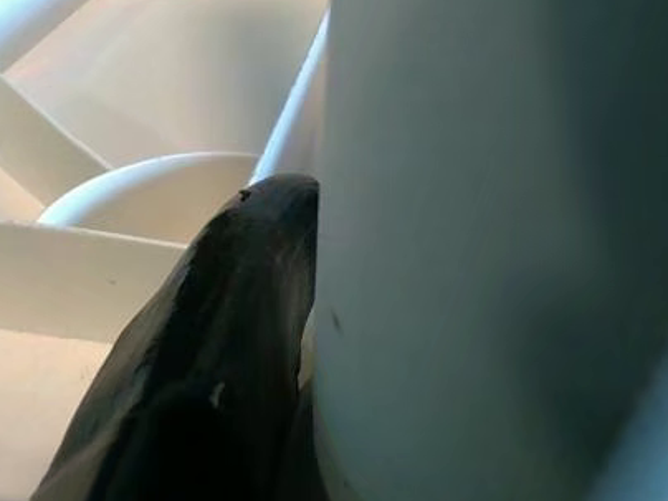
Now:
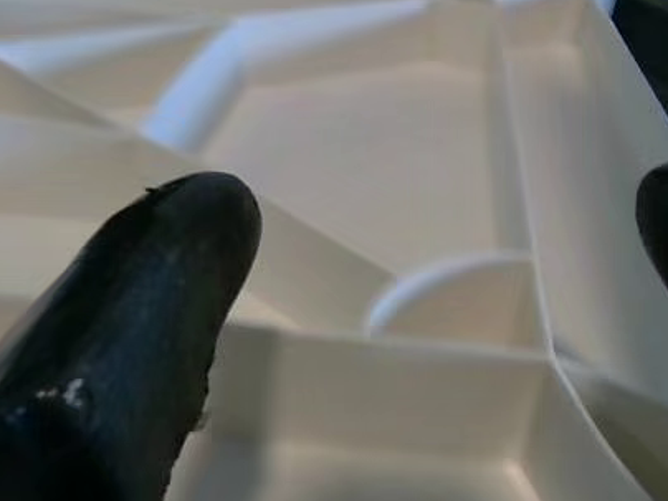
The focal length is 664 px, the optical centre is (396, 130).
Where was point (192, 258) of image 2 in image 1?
on the gripper
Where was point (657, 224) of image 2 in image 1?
on the gripper
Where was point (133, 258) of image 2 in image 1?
on the gripper
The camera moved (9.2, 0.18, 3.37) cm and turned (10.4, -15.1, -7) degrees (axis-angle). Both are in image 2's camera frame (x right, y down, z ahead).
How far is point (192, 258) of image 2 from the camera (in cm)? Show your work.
Same point in image 1: it moves with the camera, so can't triangulate
Depth ~ 7.7 cm
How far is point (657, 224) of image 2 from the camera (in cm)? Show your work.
Same point in image 1: it moves with the camera, so can't triangulate
Depth ~ 9.7 cm
